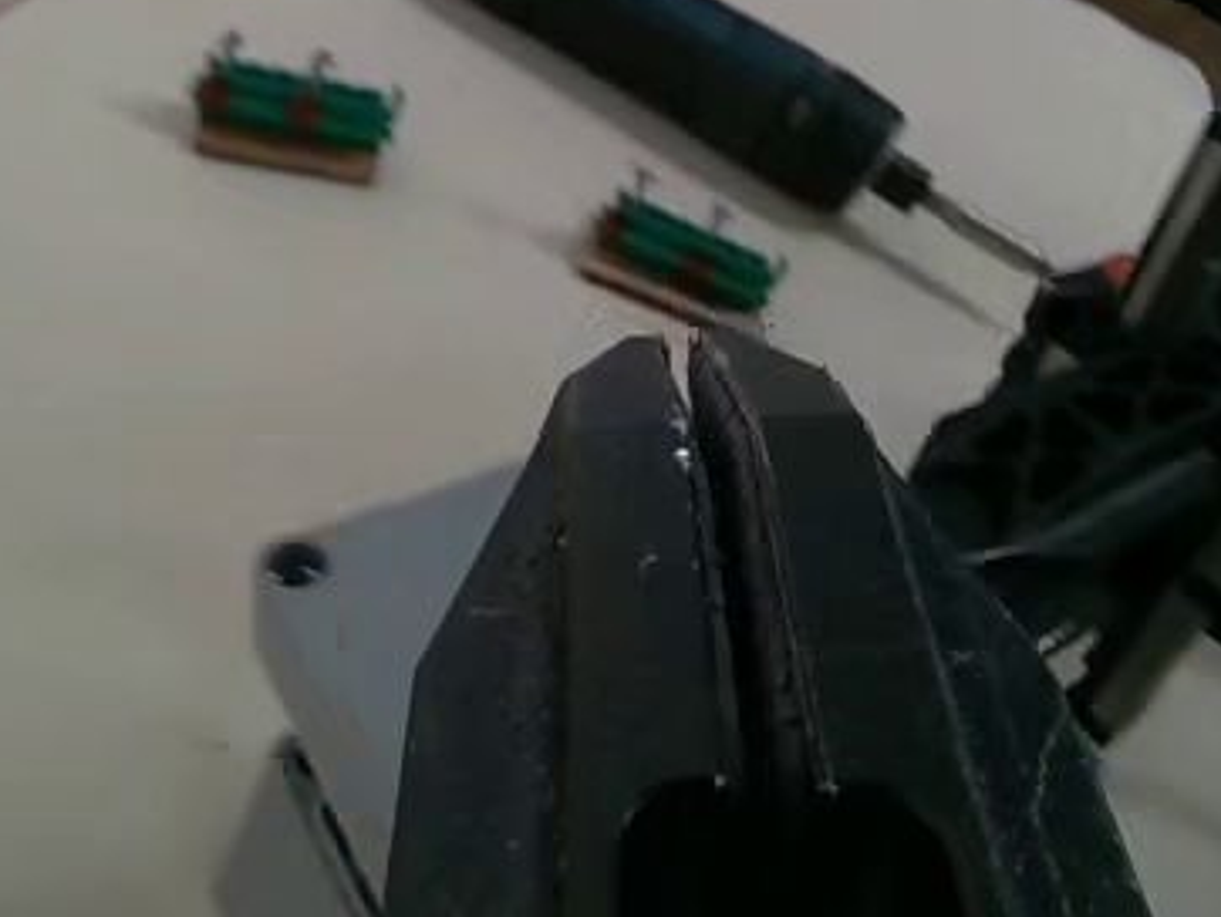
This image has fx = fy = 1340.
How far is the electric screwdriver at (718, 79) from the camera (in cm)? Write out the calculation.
Real span ≈ 3.6 cm
Opposite edges: (688, 131), (754, 21)
Apparent span = √((754 - 688)² + (131 - 21)²) = 128 px
Distance from the camera = focal length × real span / apparent span = 1340 × 3.6 / 128 = 37.7 cm
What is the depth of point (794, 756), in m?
0.060
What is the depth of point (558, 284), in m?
0.315
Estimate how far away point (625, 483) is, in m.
0.072
